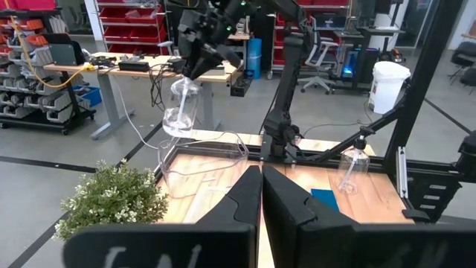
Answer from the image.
**Question:** Need the closer of the bottle at (x=184, y=96) and the white waste bin to the camera.
**Answer:** bottle

**Question:** What would you say the width of the bottle at (x=184, y=96) is? Report lengths in metres. Leave out the unit.
**Answer:** 0.08

**Question:** So how long's the bottle at (x=184, y=96)? Report lengths in metres. Leave out the unit.
**Answer:** 0.15

